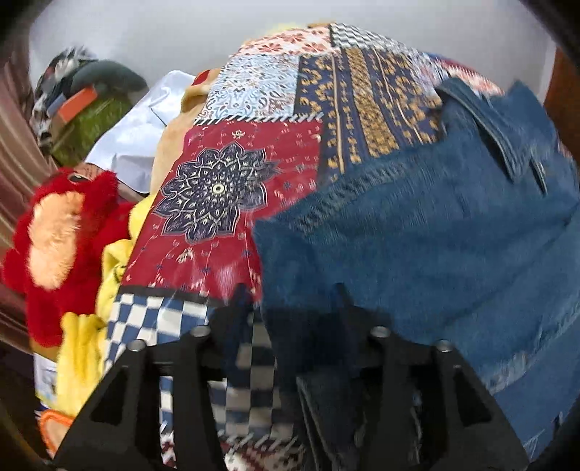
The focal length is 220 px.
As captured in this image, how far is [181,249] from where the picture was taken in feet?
0.469

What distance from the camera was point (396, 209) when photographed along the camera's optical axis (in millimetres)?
116

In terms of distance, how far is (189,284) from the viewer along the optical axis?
12.6cm

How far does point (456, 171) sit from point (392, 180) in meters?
0.047

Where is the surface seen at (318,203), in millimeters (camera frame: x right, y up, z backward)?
(16, 18, -133)

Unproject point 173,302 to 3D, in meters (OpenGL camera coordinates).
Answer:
(-0.073, -0.043, -0.118)

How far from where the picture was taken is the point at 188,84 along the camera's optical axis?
44.4 cm

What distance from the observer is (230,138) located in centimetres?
22.0

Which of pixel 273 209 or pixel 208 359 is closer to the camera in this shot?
pixel 208 359

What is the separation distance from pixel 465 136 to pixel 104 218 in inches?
16.33

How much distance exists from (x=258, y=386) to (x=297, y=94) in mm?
305

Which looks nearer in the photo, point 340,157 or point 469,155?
point 469,155

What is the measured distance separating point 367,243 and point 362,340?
0.056 metres

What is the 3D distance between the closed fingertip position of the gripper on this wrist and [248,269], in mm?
29

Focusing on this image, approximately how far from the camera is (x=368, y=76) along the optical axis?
240 mm

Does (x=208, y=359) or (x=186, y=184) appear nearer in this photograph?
(x=208, y=359)

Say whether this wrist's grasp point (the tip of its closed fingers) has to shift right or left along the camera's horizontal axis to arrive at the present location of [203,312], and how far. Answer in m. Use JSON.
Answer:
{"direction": "left", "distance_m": 0.052}

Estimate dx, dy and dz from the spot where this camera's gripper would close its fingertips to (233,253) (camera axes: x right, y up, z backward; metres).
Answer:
(-0.037, 0.022, -0.007)

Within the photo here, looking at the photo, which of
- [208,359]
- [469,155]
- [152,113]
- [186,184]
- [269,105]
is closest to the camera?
[208,359]

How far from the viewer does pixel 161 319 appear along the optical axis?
0.111 meters

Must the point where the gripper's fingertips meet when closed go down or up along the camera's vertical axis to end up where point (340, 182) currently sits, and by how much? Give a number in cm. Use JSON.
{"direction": "up", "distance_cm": 6.7}

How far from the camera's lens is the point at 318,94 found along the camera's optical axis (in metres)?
0.246

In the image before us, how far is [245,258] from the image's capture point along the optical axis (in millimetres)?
135

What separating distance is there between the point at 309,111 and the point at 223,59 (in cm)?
111.4

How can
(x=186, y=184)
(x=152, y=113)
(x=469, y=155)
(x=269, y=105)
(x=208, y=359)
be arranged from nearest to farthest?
(x=208, y=359) → (x=469, y=155) → (x=186, y=184) → (x=269, y=105) → (x=152, y=113)

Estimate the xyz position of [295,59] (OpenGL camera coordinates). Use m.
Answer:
(0.006, 0.272, -0.270)

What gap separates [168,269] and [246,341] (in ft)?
0.228
